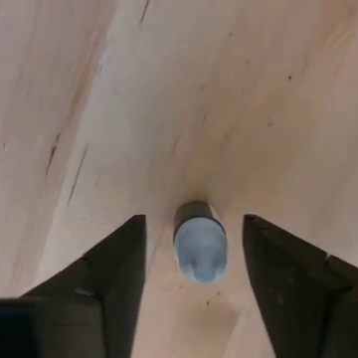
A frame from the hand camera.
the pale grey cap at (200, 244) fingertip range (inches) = 0.4
